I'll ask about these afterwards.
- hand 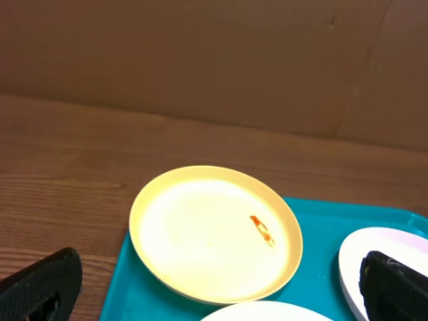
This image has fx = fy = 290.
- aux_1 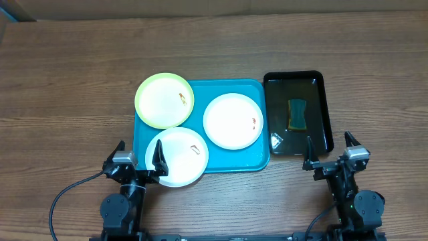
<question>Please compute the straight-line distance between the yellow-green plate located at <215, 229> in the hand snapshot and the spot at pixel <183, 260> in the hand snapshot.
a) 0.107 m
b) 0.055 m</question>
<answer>b</answer>
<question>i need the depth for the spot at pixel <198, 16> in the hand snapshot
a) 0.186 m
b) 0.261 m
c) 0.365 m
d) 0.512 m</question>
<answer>d</answer>
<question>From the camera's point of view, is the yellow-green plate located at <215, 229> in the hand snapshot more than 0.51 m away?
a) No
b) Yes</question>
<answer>a</answer>
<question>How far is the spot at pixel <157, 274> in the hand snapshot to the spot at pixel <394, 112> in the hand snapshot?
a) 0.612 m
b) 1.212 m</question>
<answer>a</answer>
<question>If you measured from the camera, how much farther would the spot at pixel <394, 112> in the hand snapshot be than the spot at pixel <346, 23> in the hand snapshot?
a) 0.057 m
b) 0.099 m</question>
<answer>b</answer>
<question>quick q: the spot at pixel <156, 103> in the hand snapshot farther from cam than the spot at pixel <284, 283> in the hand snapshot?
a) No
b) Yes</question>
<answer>b</answer>
